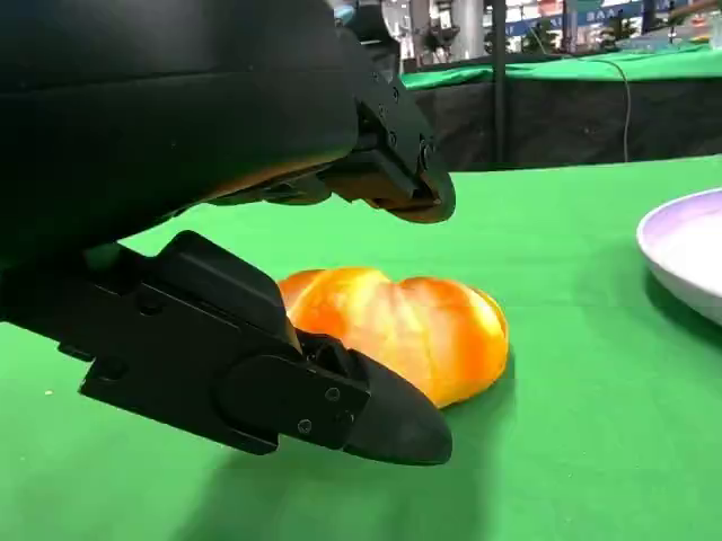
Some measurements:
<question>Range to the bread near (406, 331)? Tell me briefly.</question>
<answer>It's 0.148 m away.</answer>
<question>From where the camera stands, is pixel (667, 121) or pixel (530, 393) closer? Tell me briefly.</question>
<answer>That's pixel (530, 393).</answer>
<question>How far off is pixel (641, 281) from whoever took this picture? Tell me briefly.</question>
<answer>0.238 m or so.</answer>
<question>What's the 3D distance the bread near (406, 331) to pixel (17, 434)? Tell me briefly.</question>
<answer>About 0.179 m apart.</answer>
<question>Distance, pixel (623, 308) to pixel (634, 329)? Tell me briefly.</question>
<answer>My estimate is 0.021 m.</answer>
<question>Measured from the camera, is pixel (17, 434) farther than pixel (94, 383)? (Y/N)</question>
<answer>Y</answer>
